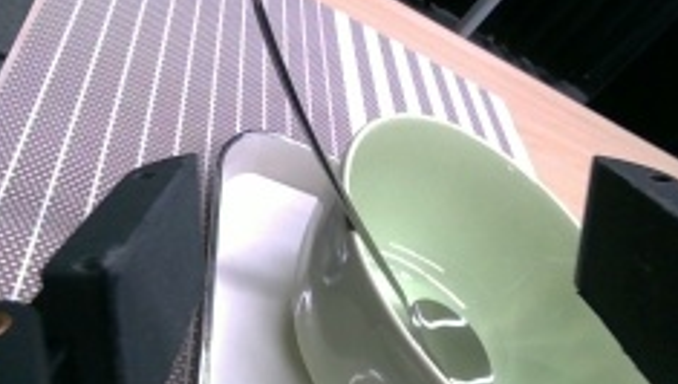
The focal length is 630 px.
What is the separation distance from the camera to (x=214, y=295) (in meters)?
0.206

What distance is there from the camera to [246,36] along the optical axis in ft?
1.059

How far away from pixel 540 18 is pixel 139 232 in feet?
8.994

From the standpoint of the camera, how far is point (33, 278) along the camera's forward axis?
0.178 meters

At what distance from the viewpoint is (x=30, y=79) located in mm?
223

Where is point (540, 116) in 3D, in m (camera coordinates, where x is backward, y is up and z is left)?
(-0.498, 0.060, -0.161)

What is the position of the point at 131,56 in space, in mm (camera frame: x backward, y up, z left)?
(-261, 57, 88)

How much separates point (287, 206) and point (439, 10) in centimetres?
246.8

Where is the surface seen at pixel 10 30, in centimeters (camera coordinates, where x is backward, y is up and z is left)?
(-117.7, 31.0, 63.0)

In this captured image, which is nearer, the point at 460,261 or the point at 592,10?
the point at 460,261

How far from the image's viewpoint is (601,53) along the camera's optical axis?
266.4 cm

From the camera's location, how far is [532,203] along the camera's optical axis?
24.0 cm

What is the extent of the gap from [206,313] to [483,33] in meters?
2.613

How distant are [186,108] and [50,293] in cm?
20.5

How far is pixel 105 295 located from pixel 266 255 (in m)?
0.166

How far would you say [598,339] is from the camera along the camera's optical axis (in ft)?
0.726

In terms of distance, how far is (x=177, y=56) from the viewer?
0.280 m

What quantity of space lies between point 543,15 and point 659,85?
1016 mm

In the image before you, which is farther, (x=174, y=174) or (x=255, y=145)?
(x=255, y=145)

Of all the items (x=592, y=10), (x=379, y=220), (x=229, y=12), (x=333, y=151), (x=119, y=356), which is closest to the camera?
(x=119, y=356)

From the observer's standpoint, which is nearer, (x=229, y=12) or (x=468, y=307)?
(x=468, y=307)

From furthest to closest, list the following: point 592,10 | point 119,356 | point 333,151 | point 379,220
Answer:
point 592,10 > point 333,151 > point 379,220 > point 119,356

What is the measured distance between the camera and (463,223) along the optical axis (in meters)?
0.245
